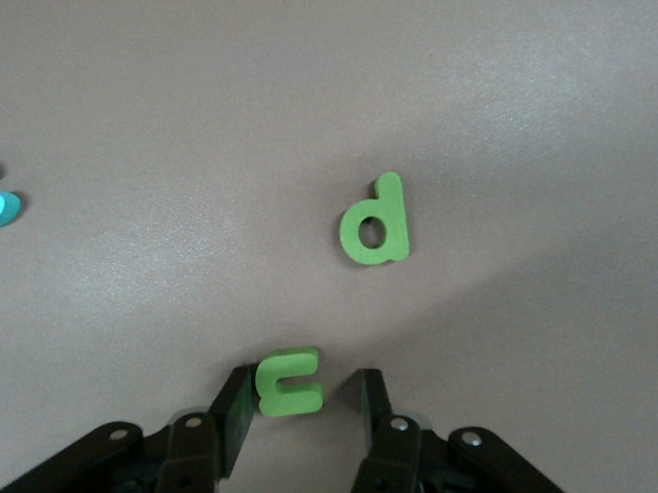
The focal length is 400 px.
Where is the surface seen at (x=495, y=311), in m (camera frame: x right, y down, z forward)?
(0.063, 0.024, 0.155)

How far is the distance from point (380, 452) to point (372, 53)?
13.3 cm

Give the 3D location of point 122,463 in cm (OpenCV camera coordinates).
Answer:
(-5.4, 5.5, 10.2)

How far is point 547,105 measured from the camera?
150 mm

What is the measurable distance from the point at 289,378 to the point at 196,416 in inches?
1.75

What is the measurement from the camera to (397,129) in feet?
0.492

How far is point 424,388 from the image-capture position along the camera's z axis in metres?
0.157

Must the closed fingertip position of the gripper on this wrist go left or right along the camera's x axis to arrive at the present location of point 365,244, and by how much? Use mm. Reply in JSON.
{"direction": "right", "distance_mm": 23}

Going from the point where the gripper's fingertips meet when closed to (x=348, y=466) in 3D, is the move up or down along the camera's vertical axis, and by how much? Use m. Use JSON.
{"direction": "down", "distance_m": 0.024}

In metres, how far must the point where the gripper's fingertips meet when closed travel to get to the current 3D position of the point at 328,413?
0.012

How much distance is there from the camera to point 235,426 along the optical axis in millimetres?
134

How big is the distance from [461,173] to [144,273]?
0.127 metres

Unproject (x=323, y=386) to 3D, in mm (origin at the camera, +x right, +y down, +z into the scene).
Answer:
(-4, 53, 156)

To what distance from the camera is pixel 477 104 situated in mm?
150

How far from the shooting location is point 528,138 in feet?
0.494

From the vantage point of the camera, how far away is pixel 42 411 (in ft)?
0.513

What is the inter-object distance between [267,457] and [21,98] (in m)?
0.167

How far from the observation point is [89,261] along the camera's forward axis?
153 mm

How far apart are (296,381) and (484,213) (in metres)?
0.098

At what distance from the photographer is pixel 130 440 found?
0.106 metres

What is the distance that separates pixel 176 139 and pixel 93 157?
0.107ft

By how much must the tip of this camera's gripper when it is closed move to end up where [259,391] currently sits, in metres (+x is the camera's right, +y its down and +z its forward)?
(-0.017, -0.009, -0.016)
